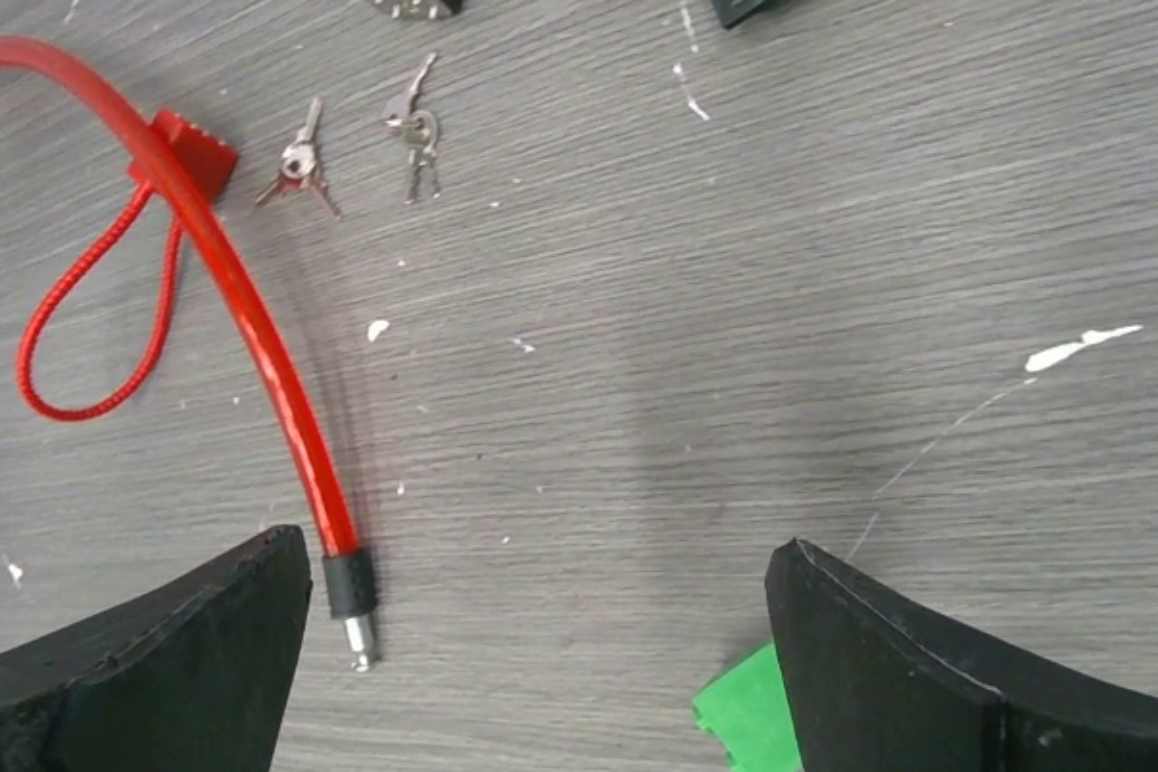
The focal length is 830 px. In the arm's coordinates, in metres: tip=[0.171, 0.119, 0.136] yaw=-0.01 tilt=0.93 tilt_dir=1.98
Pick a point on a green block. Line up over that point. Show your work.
Green block: at (744, 715)
Going straight down, the gripper lands at: (740, 490)
Error right in the image ≈ 0.011 m
Error up in the image ≈ -0.060 m
Image right, in the arm's axes = (cos(yaw), sin(yaw)) = (cos(-0.01), sin(-0.01)) = (1.000, -0.010)
Image up, in the arm's axes = (-sin(yaw), cos(yaw)) = (0.010, 1.000)
Move = error right × image right + error up × image up = 0.011 × (1.000, -0.010) + (-0.060) × (0.010, 1.000) = (0.010, -0.060) m
Target = tip + move = (0.171, 0.119) + (0.010, -0.060) = (0.181, 0.059) m
Distance to move = √(0.010² + (-0.060)²) = 0.061 m
Lined up already (within 0.02 m)? 0.061 ≥ 0.02, so no
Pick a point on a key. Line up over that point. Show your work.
Key: at (398, 110)
Going straight down, the gripper lands at: (740, 490)
Error right in the image ≈ -0.130 m
Error up in the image ≈ 0.137 m
Image right, in the arm's axes = (cos(yaw), sin(yaw)) = (cos(-0.01), sin(-0.01)) = (1.000, -0.010)
Image up, in the arm's axes = (-sin(yaw), cos(yaw)) = (0.010, 1.000)
Move = error right × image right + error up × image up = -0.130 × (1.000, -0.010) + 0.137 × (0.010, 1.000) = (-0.129, 0.138) m
Target = tip + move = (0.171, 0.119) + (-0.129, 0.138) = (0.042, 0.257) m
Distance to move = √((-0.129)² + 0.138²) = 0.189 m
Lined up already (within 0.02 m)? 0.189 ≥ 0.02, so no
